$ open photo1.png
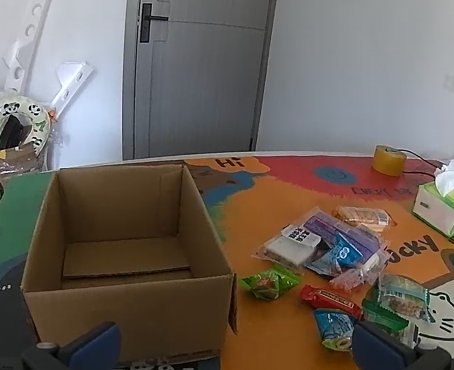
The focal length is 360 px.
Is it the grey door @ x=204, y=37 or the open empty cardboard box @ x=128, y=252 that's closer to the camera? Out of the grey door @ x=204, y=37 and the open empty cardboard box @ x=128, y=252, closest to the camera is the open empty cardboard box.
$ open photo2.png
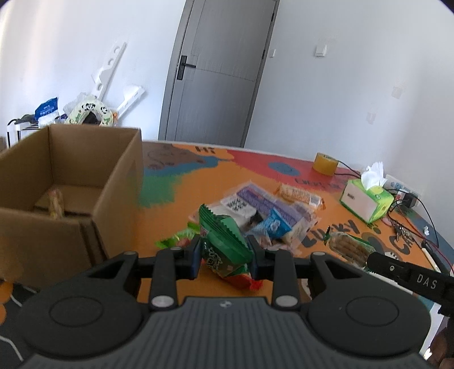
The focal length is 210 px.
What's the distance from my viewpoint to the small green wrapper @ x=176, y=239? Relative to the camera, the small green wrapper @ x=176, y=239 sits at a depth of 8.4 inches.
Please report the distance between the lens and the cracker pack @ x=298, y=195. The photo places the cracker pack @ x=298, y=195 at a depth of 14.7 inches.
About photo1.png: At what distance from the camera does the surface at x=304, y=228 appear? The depth of the surface at x=304, y=228 is 18.3 inches.
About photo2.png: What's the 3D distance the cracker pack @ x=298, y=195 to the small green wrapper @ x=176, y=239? Measured point to point, the cracker pack @ x=298, y=195 and the small green wrapper @ x=176, y=239 are 9.8 inches apart.
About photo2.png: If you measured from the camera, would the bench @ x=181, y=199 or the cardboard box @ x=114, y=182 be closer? In the comparison between the bench @ x=181, y=199 and the cardboard box @ x=114, y=182, the closer to the camera is the cardboard box.
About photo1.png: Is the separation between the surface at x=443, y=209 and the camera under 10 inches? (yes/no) No
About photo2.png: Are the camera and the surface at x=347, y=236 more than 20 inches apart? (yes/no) No
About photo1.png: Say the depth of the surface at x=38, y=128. Along the camera's viewing axis, the surface at x=38, y=128 is 59.6 inches out.
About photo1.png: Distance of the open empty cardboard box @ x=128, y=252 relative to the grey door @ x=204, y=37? The grey door @ x=204, y=37 and the open empty cardboard box @ x=128, y=252 are 71.0 inches apart.
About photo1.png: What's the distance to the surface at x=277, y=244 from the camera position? The camera is separated from the surface at x=277, y=244 by 16.3 inches.
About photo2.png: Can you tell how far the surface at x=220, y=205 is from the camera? The distance from the camera to the surface at x=220, y=205 is 11.0 inches.
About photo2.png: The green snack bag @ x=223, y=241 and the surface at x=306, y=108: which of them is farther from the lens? Looking at the green snack bag @ x=223, y=241 and the surface at x=306, y=108, the one further back is the surface at x=306, y=108.
